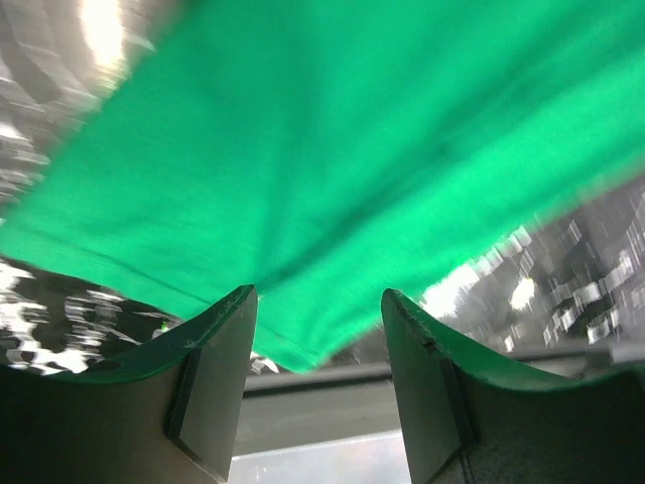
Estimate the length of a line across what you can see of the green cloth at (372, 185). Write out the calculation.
Actual size ≈ 29.0 cm
Opposite edges: (40, 185), (597, 185)
Size in the image = 597 − 40 = 557 px
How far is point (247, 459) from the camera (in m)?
0.422
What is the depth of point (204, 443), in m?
0.090
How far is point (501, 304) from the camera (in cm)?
31.6
